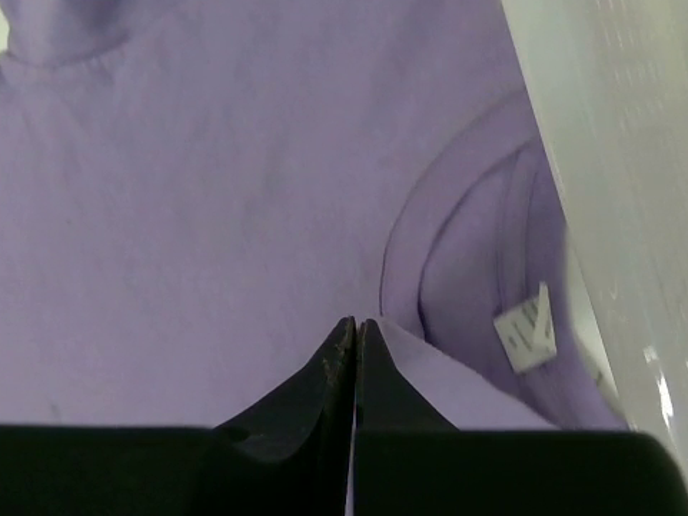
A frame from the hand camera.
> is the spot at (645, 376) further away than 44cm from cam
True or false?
false
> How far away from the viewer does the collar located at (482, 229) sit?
23.1cm
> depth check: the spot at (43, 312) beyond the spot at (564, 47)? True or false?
true
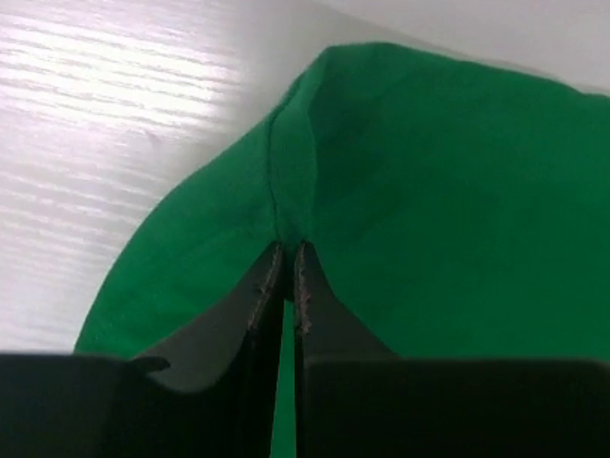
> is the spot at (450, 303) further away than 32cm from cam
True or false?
false
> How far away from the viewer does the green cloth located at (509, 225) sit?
21.6cm
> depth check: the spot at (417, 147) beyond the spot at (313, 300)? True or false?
true
